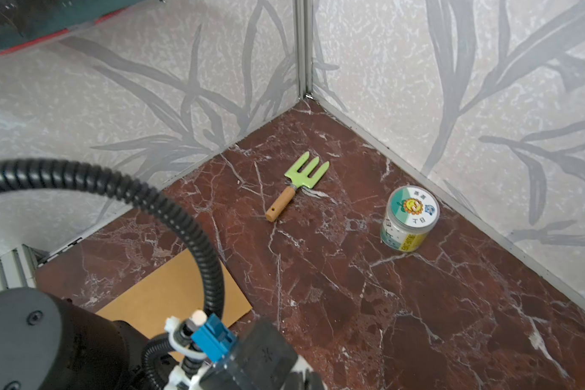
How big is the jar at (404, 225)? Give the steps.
Actual size ≈ 11.2 cm
Edges: (393, 248), (423, 189)
Size in pixels = sqrt((423 - 393)^2 + (248 - 189)^2) = 66 px
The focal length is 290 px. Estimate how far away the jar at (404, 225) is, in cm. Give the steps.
Distance from the camera = focal length * actual size / size in pixels = 290 * 11.2 / 66 = 49.2 cm
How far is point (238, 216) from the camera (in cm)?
58.9
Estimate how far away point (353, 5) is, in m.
0.552
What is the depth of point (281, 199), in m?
0.579
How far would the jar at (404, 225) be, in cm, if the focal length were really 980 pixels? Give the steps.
Distance from the camera = focal length * actual size / size in pixels = 980 * 11.2 / 66 = 166.3 cm
